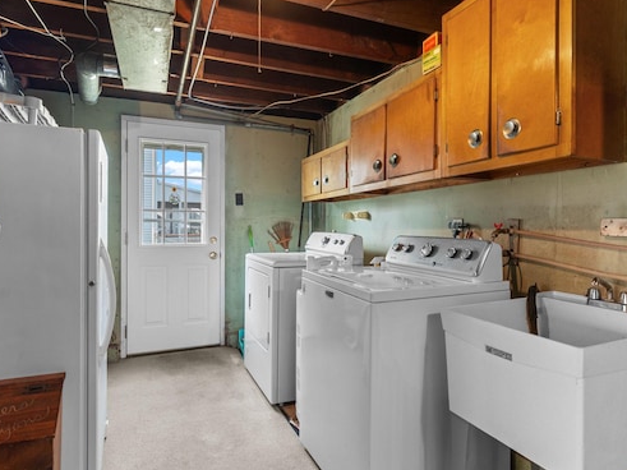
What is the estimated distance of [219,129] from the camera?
395 cm

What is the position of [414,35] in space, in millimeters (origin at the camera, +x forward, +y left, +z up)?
(2655, -699, 1388)

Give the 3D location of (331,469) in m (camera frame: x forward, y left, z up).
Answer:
(1.89, -0.09, -1.15)

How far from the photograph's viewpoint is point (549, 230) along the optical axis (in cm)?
180

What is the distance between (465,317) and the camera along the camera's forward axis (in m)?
1.43

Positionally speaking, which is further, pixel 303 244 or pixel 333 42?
pixel 303 244

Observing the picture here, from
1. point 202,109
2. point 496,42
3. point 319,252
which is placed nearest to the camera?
point 496,42

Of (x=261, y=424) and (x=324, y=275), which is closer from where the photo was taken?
(x=324, y=275)

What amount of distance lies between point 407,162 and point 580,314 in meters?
1.09

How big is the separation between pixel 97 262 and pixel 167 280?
230 cm

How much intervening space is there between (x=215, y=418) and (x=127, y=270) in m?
1.79

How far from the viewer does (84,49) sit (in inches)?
108

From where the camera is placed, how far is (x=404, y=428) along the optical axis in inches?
64.1

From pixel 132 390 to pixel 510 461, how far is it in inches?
104

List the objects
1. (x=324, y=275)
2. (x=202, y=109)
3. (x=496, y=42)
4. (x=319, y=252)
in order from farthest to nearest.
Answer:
(x=202, y=109), (x=319, y=252), (x=324, y=275), (x=496, y=42)

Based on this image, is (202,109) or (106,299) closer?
(106,299)

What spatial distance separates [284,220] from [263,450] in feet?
8.12

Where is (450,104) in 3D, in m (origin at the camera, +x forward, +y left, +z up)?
(1.85, -0.66, 0.63)

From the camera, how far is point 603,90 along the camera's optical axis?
55.9 inches

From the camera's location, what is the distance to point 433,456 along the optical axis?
1690 millimetres

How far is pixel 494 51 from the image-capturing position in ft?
5.21

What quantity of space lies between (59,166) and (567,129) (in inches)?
73.1

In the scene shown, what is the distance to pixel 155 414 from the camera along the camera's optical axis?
263 cm
